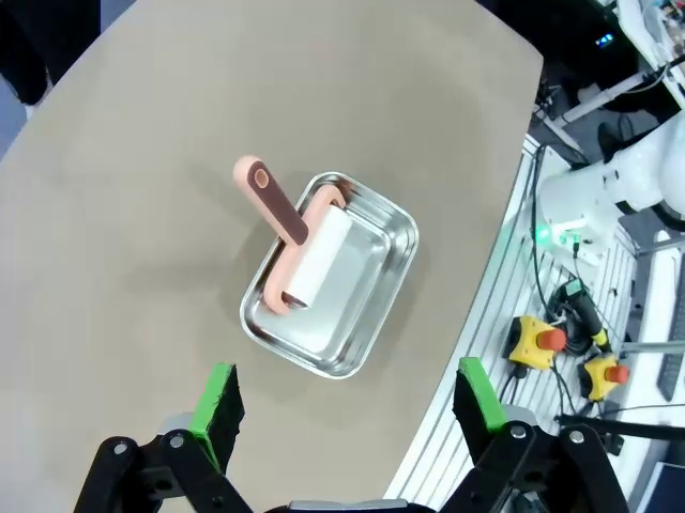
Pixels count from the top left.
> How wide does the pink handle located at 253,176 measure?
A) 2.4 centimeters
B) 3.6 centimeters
A)
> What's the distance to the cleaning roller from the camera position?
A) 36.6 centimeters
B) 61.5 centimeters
A)
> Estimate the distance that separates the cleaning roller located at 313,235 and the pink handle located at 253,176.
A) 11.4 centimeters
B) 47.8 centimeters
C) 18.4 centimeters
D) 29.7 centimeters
A)
